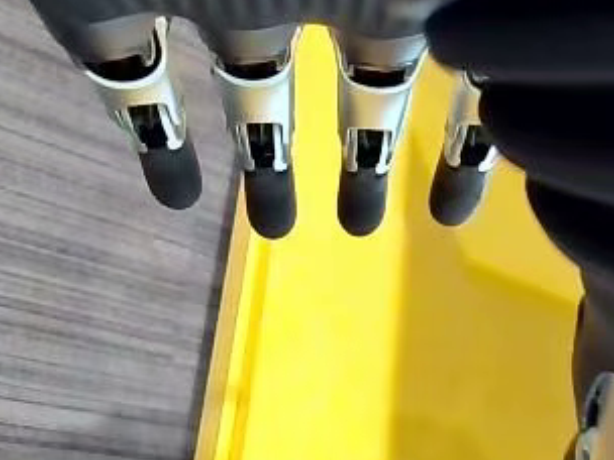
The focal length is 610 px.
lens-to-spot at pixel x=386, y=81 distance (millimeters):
122
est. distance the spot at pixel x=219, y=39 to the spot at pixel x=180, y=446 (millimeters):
539
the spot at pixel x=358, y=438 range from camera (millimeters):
420
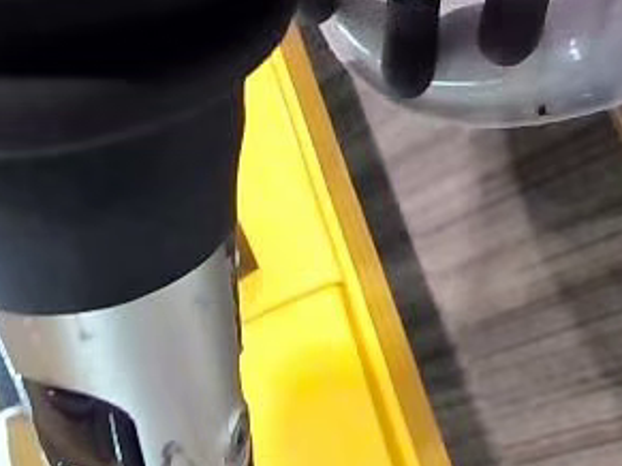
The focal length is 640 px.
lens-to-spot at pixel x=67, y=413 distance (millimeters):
77
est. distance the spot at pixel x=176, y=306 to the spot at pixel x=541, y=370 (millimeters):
601
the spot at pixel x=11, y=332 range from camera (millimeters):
71
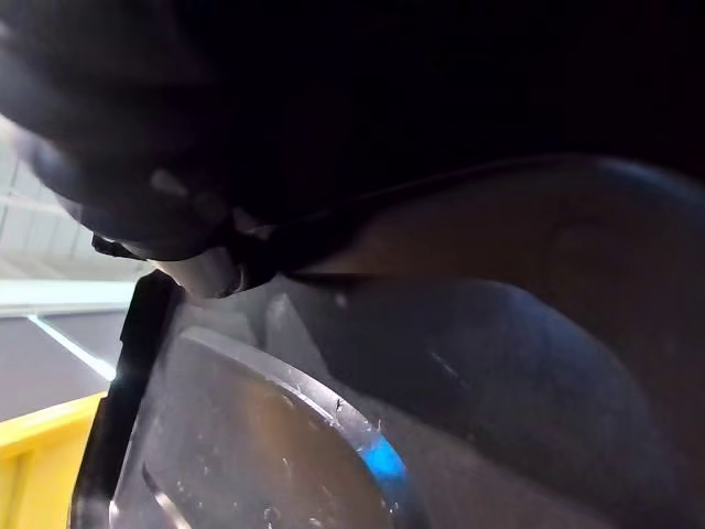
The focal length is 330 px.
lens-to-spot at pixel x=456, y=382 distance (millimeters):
71
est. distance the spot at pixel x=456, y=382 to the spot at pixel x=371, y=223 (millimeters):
42
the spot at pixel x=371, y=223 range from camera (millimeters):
84
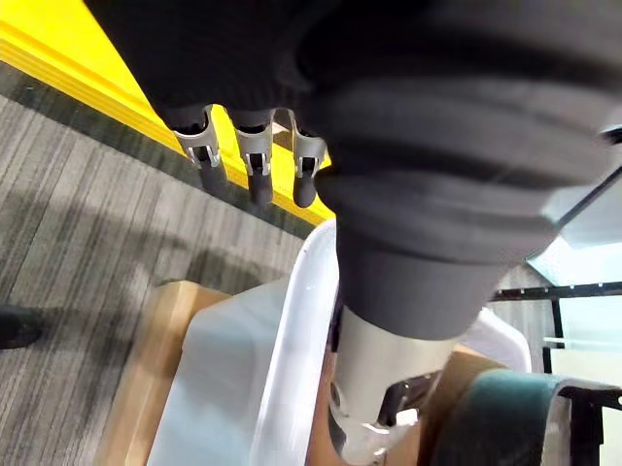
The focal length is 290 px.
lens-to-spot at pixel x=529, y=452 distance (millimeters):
98
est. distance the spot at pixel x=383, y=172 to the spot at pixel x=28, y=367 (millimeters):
604
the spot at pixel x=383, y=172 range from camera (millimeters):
49
